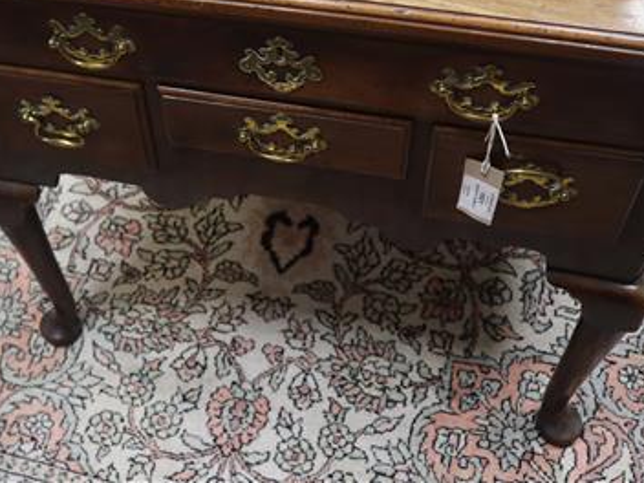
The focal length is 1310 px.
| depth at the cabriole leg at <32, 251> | 142.6 cm |
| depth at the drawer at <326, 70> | 115.0 cm |
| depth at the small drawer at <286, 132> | 121.3 cm |
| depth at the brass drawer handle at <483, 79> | 111.6 cm |
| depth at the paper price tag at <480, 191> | 118.2 cm |
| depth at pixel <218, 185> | 130.3 cm |
